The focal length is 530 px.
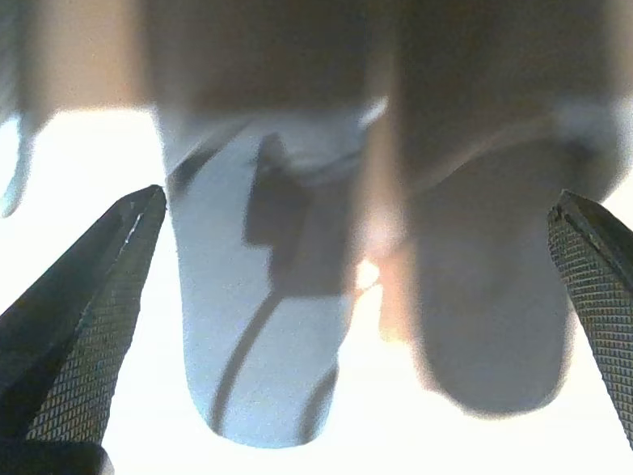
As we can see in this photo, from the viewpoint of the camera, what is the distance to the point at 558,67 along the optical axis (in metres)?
0.26

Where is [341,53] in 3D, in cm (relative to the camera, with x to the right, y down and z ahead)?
(1.2, -8.8, 25.0)

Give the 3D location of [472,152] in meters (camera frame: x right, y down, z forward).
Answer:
(0.077, -0.042, 0.258)

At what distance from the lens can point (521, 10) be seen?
0.25 metres

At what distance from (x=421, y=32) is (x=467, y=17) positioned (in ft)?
0.08

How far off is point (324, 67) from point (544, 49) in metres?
0.11

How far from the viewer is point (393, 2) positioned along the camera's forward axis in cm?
24.9

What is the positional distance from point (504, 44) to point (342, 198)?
109 mm

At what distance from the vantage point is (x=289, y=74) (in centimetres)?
25.0

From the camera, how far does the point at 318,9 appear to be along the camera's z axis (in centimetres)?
24.8

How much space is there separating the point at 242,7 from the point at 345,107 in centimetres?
6.7

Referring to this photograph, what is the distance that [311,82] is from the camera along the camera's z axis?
0.25 m

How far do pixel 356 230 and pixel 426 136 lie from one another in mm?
57

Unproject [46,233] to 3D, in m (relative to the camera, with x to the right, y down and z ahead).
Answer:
(-0.131, -0.002, 0.254)

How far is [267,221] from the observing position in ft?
0.85

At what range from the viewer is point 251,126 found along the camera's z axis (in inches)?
9.90

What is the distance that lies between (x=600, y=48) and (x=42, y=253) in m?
0.29

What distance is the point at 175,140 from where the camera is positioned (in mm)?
250
